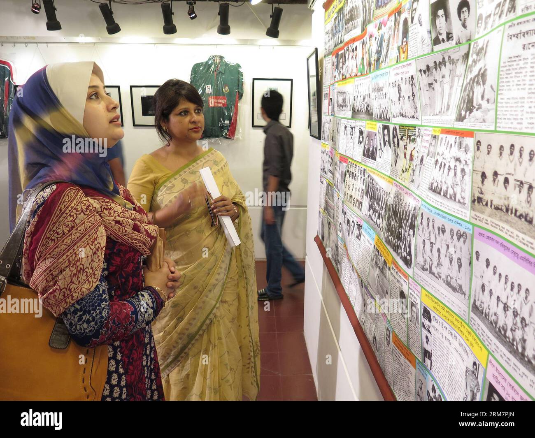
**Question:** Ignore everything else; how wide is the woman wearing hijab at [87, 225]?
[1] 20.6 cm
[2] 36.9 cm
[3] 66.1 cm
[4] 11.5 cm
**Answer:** 2

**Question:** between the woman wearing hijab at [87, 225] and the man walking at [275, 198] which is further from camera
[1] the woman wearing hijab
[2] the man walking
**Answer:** 2

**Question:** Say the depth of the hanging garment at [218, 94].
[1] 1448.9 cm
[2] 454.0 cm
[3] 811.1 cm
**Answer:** 2

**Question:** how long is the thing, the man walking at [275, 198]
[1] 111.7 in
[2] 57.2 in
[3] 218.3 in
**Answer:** 2

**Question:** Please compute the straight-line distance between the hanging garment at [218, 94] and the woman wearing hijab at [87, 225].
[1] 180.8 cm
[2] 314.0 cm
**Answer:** 2

